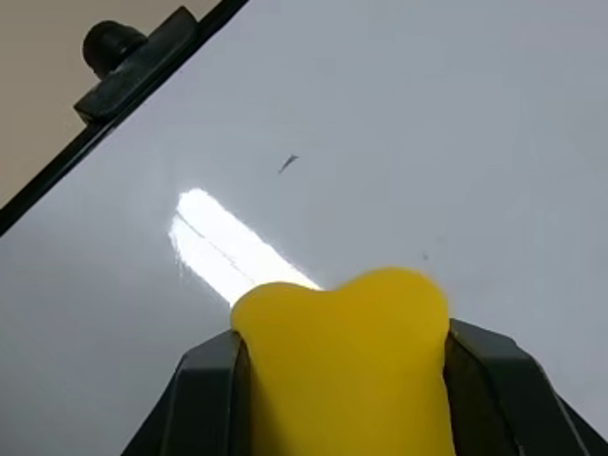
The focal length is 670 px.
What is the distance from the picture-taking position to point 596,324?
0.11m

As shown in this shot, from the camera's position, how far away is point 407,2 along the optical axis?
147mm

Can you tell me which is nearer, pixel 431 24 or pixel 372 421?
pixel 372 421

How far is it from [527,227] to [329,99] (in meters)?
0.05

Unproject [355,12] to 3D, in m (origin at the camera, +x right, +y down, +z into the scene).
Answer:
(0.011, -0.045, 0.147)

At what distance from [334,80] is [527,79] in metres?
0.04

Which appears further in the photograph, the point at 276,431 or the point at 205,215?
the point at 205,215

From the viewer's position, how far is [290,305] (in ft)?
0.32

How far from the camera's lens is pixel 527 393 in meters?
0.07

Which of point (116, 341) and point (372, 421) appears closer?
point (372, 421)

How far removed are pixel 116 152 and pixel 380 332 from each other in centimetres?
7.2

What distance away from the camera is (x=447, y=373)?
0.09 m

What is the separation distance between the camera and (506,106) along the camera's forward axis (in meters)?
0.13

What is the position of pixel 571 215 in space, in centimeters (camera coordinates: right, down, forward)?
(4.7, -0.2, 12.2)

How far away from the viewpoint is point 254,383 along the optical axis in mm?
93

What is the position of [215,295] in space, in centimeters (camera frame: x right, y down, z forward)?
(-1.6, 1.2, 12.3)

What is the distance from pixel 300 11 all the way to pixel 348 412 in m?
0.09

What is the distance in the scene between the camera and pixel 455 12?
0.474 ft

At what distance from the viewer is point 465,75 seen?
0.14 meters

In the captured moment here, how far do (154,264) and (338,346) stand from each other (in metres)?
0.05

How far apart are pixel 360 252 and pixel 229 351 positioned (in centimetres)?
4.2
